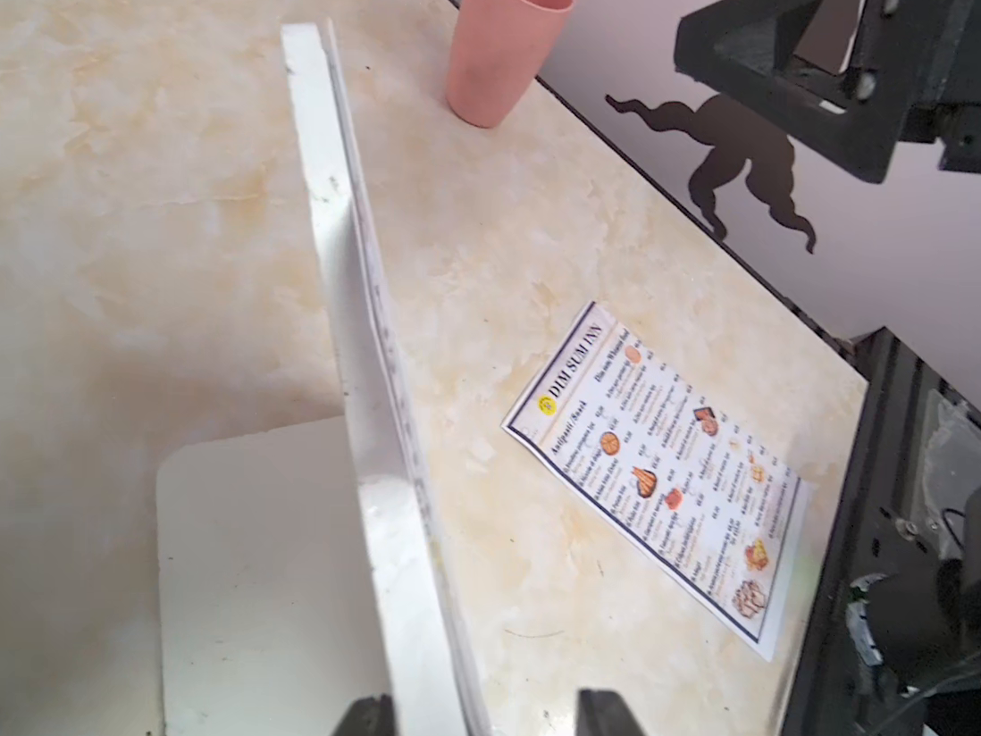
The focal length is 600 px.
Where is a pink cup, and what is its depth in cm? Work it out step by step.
Pixel: (516, 2)
Edges: (457, 22), (549, 50)
Apparent size = √((549 - 457)² + (50 - 22)²) = 96 px
Actual size ≈ 7.0 cm
Depth = focal length × actual size / apparent size = 600 × 7.0 / 96 = 43.8 cm
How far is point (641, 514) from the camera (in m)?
0.377
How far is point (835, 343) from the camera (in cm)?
59.9
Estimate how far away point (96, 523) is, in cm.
25.9
